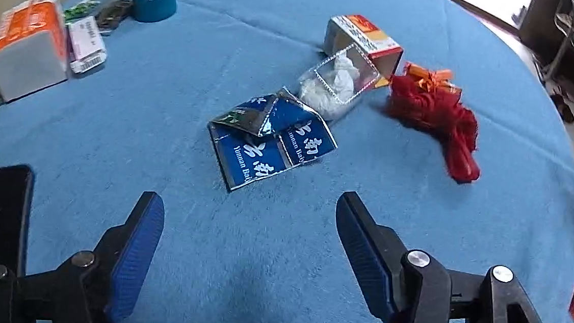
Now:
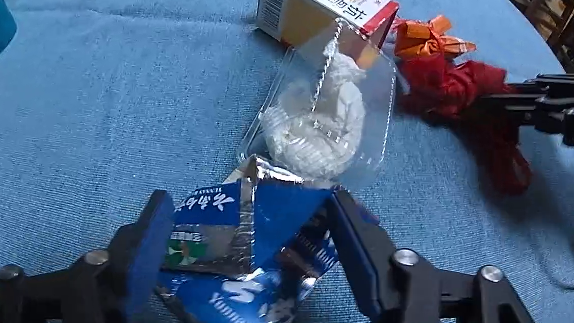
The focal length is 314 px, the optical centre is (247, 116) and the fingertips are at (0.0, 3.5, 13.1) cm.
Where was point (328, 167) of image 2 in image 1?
[323, 107]
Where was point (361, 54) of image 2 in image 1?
[360, 63]
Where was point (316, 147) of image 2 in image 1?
[320, 96]
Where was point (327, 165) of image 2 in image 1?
[323, 105]
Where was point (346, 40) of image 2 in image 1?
[352, 53]
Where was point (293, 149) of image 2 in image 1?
[308, 94]
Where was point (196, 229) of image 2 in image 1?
[244, 109]
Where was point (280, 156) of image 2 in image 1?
[302, 98]
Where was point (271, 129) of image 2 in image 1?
[302, 83]
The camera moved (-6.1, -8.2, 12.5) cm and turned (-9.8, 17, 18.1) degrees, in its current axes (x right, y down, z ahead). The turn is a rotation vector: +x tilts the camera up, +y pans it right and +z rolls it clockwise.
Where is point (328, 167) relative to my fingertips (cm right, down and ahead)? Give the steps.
In image 1: (323, 107)
Lens distortion: small
Without the rotation = (323, 107) rotated by (9.8, -17, -18.1) degrees = (215, 45)
Parallax in y = 45 − 167 = -122 px
Pixels from centre = 45 − 116 = -71 px
Depth = (focal length × move down − pixels from centre × move ahead) / parallax = (314 × (-8.2) − (-71) × 12.5) / (-122) = (-2574.8 − (-887.5)) / (-122) = -1687.3 / (-122) = 13.8 cm
Right of the camera ≈ 3.7 cm
Down from the camera ≈ 2.3 cm
Offset = (right, down, depth) − fingertips = (3.7, 2.3, 13.8) − (0.0, 3.5, 13.1) = (3.7, -1.2, 0.7) cm
If I closed now, would that point be between the fingertips? maybe
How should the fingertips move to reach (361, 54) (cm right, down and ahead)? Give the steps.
In image 1: (360, 63)
Lens distortion: small
Without the rotation = (360, 63) rotated by (9.8, -17, -18.1) degrees = (237, -8)
Parallax in x = 237 − 361 = -124 px
Pixels from centre = 237 − 247 = -10 px
Depth = (focal length × move right − pixels from centre × move ahead) / parallax = (314 × (-6.1) − (-10) × 12.5) / (-124) = (-1915.4 − (-125)) / (-124) = -1790.4 / (-124) = 14.4 cm
Right of the camera ≈ 5.6 cm
Down from the camera ≈ -3.0 cm
Offset = (right, down, depth) − fingertips = (5.6, -3.0, 14.4) − (0.0, 3.5, 13.1) = (5.6, -6.5, 1.3) cm
If I closed now, would that point be between the fingertips? no
